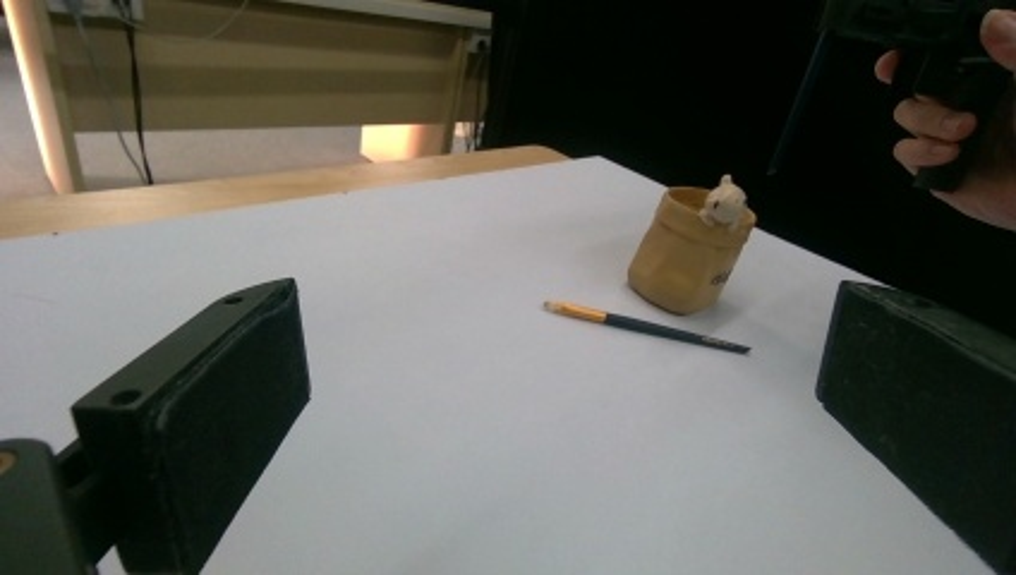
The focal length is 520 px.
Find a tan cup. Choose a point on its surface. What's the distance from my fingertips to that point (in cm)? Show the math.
Where the fingertips would meet: at (554, 296), depth: about 11.2 cm
Tan cup: at (688, 250), depth: about 37.3 cm
Forward = object depth - fingertip depth = 37.3 - 11.2 = 26.1 cm
Right of the fingertips: about 12.0 cm
Down from the fingertips: about -2.9 cm
Distance = sqrt(forward^2 + right^2 + down^2) = sqrt(26.1^2 + 12.0^2 + (-2.9)^2) = 28.9 cm
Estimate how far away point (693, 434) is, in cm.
28.7
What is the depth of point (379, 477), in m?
0.221
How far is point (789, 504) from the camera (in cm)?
25.9
